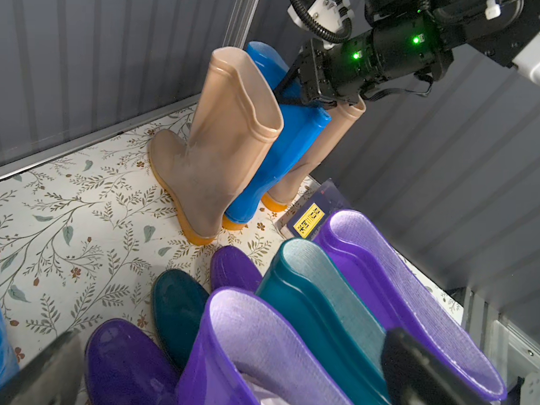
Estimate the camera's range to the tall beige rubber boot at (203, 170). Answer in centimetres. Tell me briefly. About 45.9 cm.
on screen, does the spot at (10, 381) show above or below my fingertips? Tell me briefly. The spot at (10, 381) appears below the fingertips in the 2D image.
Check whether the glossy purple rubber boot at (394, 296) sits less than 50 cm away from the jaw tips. Yes
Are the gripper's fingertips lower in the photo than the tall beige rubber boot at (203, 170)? Yes.
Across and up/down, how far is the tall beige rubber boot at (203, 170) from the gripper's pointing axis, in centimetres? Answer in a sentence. To center the tall beige rubber boot at (203, 170) on the tool axis, the gripper moves 3.8 cm to the left and 12.7 cm down.
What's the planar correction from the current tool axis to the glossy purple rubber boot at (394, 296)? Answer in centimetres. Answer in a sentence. Go 13.0 cm to the right and 11.2 cm down.
